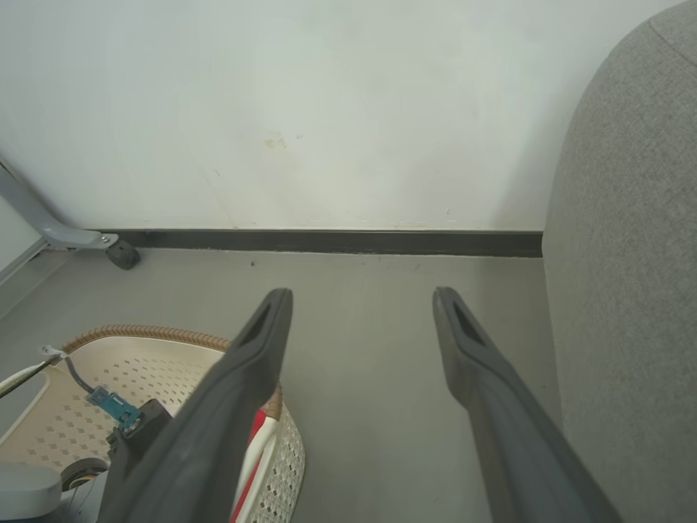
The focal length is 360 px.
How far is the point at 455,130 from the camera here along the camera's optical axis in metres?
0.439

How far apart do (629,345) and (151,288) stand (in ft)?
2.494

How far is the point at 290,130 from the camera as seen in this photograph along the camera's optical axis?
1.695 feet

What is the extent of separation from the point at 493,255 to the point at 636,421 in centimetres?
42.0

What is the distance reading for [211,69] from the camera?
19.36 inches

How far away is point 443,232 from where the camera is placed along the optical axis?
54.3 cm

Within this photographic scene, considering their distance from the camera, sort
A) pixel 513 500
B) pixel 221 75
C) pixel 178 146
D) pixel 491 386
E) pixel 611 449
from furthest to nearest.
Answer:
pixel 178 146 > pixel 221 75 > pixel 611 449 > pixel 491 386 > pixel 513 500

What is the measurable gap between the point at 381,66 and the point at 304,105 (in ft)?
0.379

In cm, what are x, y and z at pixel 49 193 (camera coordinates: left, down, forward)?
(64.2, -14.5, 80.7)

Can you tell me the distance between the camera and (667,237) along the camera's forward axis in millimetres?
137

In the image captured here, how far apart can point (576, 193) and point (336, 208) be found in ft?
1.229

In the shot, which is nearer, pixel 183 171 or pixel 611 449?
pixel 611 449

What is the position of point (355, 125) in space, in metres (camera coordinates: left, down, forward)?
(-0.010, -0.177, 0.480)

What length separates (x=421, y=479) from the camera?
34.6 centimetres

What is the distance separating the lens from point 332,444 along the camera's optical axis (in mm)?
399

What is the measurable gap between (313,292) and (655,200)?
1.591 feet

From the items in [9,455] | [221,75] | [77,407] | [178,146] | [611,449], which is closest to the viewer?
[611,449]

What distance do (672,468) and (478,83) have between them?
39.6 cm

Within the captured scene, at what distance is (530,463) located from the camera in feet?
0.187

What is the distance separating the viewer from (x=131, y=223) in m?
0.791

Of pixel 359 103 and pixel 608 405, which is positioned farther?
pixel 359 103

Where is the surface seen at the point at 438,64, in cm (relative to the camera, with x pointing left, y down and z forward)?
(-9.8, -21.5, 39.7)

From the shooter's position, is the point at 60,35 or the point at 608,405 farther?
the point at 60,35
